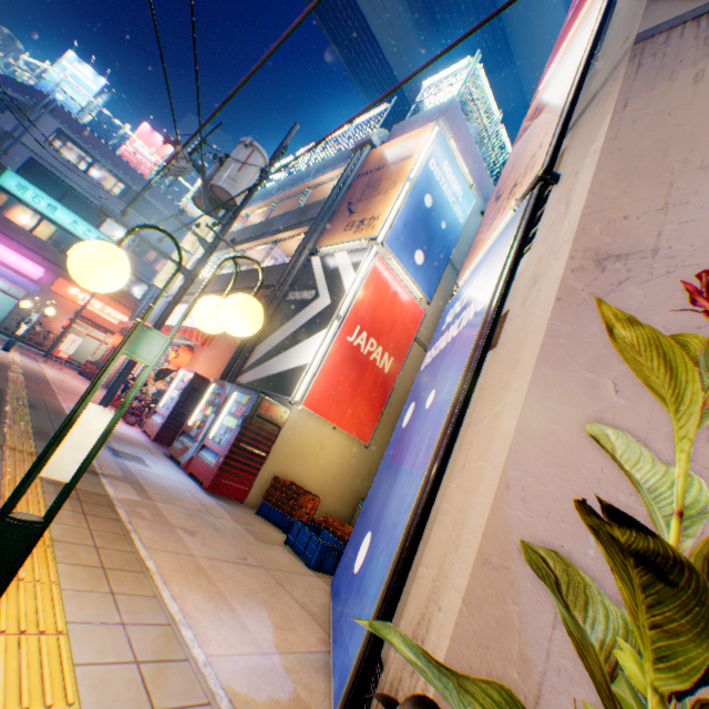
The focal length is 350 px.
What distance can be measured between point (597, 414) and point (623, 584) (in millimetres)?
1005

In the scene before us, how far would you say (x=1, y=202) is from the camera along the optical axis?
2470 cm

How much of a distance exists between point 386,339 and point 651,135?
7.32 m

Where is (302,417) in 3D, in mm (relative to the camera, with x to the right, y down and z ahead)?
(-1162, 1412, 7996)

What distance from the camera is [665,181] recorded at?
2.25 m

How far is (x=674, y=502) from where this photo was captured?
1.09 meters

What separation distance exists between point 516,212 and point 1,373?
11403mm

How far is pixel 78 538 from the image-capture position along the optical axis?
2969 millimetres

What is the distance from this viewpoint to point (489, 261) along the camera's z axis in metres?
3.81

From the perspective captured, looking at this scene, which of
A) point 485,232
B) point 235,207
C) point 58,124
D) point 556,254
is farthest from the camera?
point 58,124

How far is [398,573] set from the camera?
7.45ft

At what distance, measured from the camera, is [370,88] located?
84.4 feet

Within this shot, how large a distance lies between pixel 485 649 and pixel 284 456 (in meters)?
6.55

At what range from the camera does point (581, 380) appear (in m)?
1.95

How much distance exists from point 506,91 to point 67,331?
29.4m

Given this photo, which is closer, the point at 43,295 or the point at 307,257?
the point at 307,257

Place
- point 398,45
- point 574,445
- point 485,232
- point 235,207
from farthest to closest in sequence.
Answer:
point 398,45
point 235,207
point 485,232
point 574,445

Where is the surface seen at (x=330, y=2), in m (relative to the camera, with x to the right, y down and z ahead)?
(-1.48, -21.83, 22.00)

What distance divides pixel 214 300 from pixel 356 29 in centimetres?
2866

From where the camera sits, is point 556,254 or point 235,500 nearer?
point 556,254

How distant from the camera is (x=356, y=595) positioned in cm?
292

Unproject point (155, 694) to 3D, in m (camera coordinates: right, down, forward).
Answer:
(-1.04, 1.78, 1.86)

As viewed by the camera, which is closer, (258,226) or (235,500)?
(235,500)
